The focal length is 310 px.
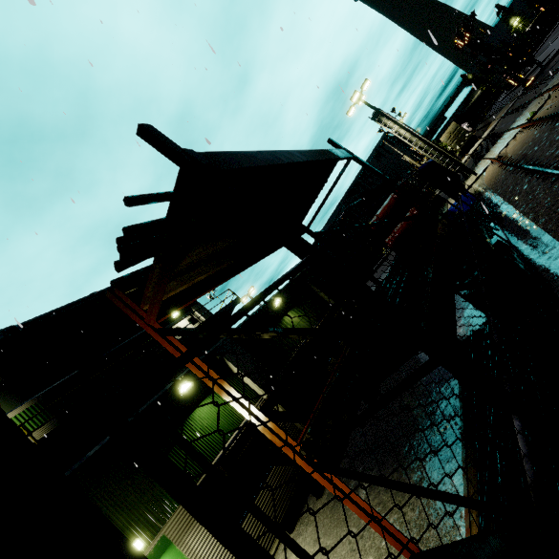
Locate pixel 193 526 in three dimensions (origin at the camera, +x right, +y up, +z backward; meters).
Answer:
(-2.12, -6.07, -7.42)

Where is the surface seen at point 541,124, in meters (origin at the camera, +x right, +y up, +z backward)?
(11.77, 6.96, -13.73)

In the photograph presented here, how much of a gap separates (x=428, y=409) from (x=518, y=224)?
6.12 metres

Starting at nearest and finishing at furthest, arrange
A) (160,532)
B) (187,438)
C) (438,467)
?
1. (438,467)
2. (160,532)
3. (187,438)

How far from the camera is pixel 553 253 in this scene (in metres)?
5.86

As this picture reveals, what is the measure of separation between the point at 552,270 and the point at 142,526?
10170mm

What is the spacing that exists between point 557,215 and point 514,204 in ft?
11.9

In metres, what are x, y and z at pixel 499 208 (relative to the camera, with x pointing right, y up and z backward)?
(8.05, 2.59, -11.13)

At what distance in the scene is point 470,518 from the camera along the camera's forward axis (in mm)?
3259

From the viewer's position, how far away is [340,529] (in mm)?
5728

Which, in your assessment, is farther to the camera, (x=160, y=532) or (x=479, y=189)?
(x=479, y=189)

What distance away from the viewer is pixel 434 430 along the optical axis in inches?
209

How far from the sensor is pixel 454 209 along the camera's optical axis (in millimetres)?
18664

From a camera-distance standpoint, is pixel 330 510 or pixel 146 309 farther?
pixel 330 510

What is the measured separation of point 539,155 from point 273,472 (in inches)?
548

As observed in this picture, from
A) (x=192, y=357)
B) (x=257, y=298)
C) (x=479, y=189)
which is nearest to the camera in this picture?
(x=192, y=357)

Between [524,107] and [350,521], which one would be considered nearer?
[350,521]

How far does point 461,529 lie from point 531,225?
7.29 m

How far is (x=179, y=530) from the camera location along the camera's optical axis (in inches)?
285

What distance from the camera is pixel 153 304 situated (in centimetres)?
309

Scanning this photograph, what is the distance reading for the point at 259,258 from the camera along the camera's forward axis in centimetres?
517

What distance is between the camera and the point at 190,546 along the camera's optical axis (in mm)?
7123

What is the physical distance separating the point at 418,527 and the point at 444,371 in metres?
3.19
